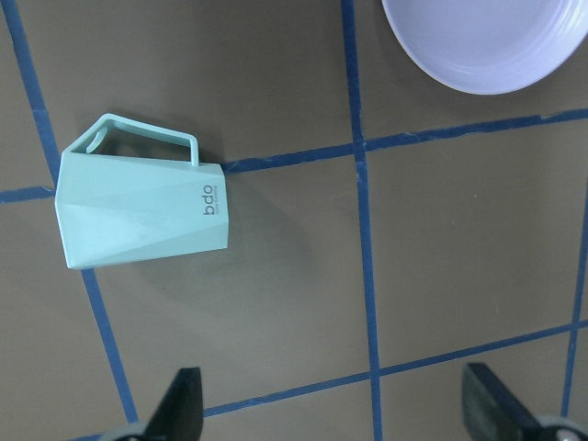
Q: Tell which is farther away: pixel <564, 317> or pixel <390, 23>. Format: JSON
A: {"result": "pixel <564, 317>"}
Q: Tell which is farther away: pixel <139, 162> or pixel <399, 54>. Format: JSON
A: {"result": "pixel <399, 54>"}
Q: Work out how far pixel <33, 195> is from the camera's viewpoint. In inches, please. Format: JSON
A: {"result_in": 12.9}
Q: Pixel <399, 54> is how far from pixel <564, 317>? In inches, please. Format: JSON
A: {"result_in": 13.9}
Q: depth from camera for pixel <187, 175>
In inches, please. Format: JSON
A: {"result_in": 11.7}
